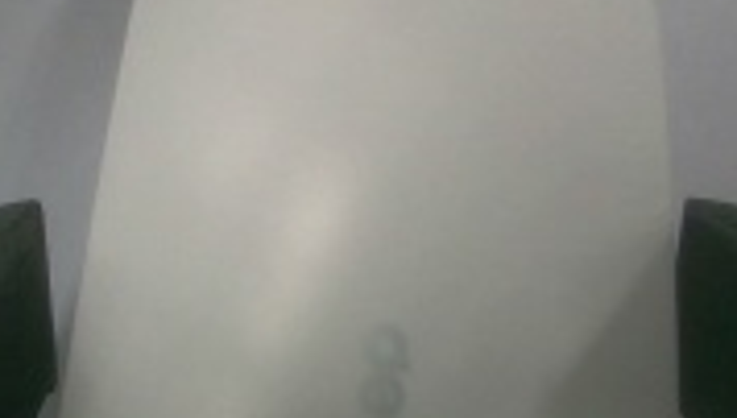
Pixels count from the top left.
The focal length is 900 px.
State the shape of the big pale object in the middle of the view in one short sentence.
It looks like a flat panel with straight sides that get closer together toward the top of the view.
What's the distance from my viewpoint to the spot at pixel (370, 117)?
About 91 mm from the camera.
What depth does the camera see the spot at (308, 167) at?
The depth is 89 mm.
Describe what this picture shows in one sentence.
A blurry close-up shows a pale, slightly shiny flat surface with faint greenish-grey rounded markings near the bottom, and a dark gripper finger on each side.
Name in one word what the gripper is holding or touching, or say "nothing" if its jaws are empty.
Unclear
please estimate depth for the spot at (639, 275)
I'd say 94 mm.
